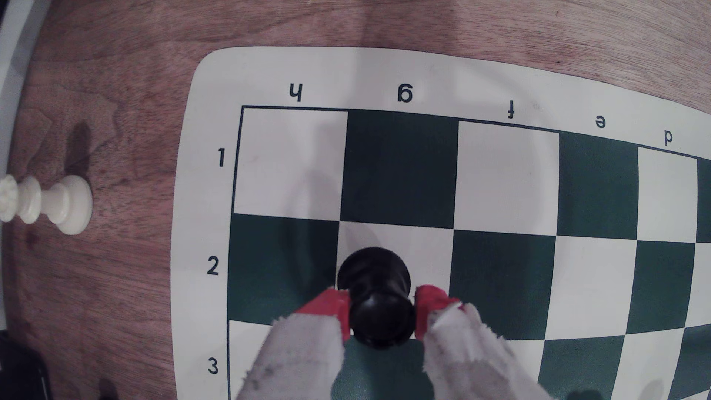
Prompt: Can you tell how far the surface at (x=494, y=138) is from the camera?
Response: Around 15.1 centimetres.

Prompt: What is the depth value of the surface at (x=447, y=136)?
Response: 15.1 centimetres, roughly.

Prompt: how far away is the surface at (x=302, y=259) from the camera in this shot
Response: Roughly 15.1 centimetres from the viewpoint.

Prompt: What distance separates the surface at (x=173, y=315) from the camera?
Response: It's roughly 15.1 centimetres from the lens.

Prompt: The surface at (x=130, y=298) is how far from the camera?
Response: The camera is 15.2 centimetres from the surface at (x=130, y=298).

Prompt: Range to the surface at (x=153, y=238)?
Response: The surface at (x=153, y=238) sits about 15.2 centimetres away.

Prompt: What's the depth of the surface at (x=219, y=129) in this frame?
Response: 15.3 centimetres.

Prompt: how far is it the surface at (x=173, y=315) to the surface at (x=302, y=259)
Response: Close to 5.5 centimetres.

